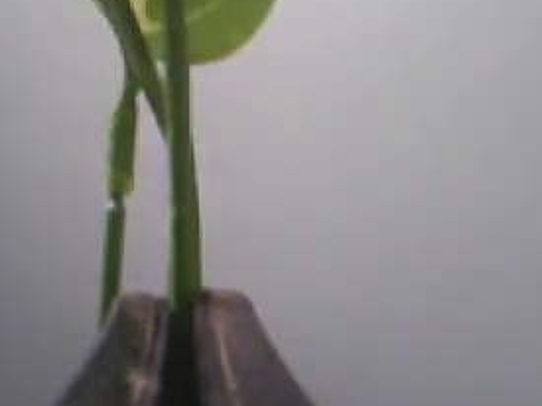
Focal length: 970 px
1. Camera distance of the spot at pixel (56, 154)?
91.0 cm
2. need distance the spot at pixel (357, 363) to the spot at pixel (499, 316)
12.1 cm
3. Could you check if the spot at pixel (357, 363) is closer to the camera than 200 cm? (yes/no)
yes
